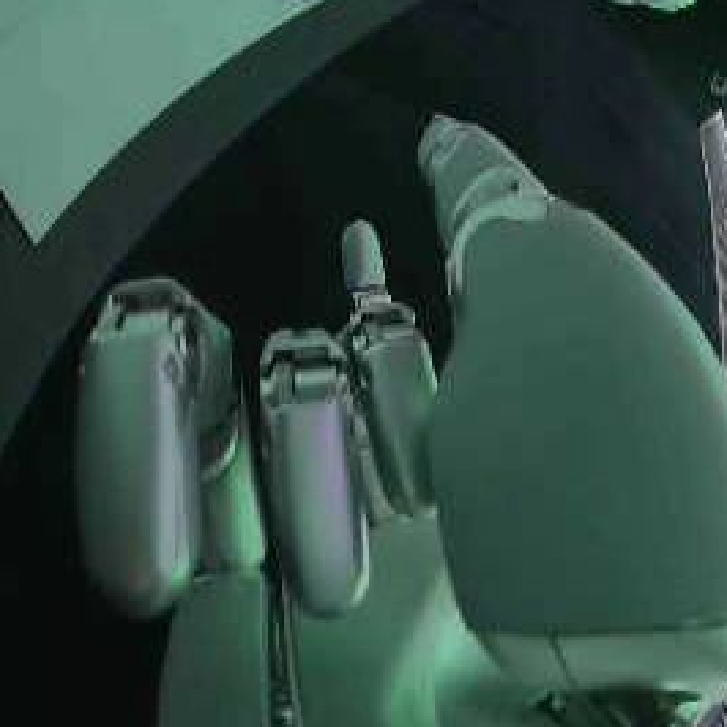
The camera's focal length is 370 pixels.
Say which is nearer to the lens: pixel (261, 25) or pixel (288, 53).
Pixel (261, 25).
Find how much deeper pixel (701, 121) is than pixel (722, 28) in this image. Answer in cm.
47.1 cm.
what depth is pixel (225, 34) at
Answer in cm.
22.3 cm.
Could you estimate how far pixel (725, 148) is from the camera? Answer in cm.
137.1 cm.
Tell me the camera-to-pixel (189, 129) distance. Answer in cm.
27.8 cm.
